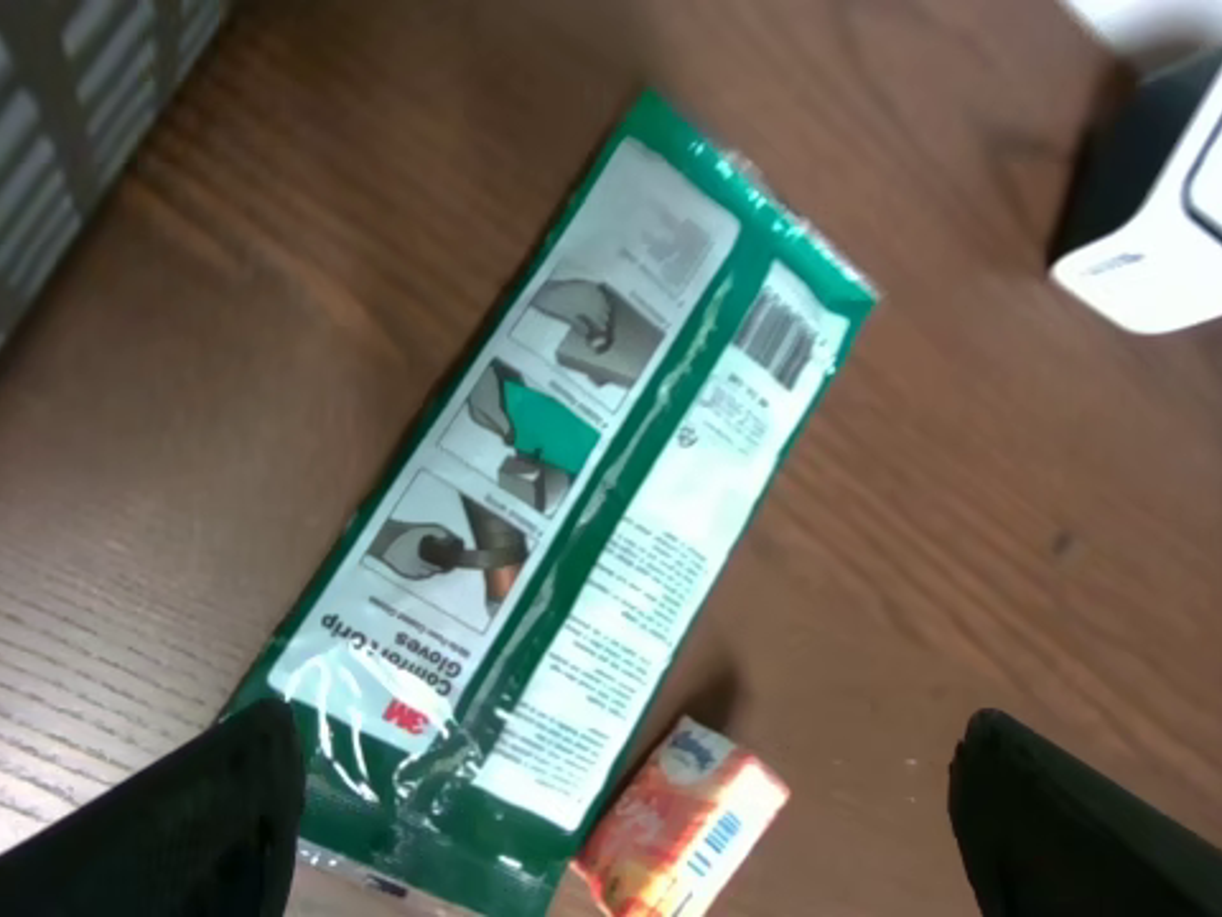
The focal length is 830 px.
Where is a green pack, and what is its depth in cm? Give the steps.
Pixel: (579, 538)
Edges: (345, 869), (784, 210)
Size in pixels = sqrt((784 - 345)^2 + (869 - 210)^2) = 792 px
Actual size ≈ 30.6 cm
Depth = focal length * actual size / size in pixels = 830 * 30.6 / 792 = 32.1 cm
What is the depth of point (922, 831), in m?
0.394
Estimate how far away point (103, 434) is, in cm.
26.1
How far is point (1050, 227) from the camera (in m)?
0.438
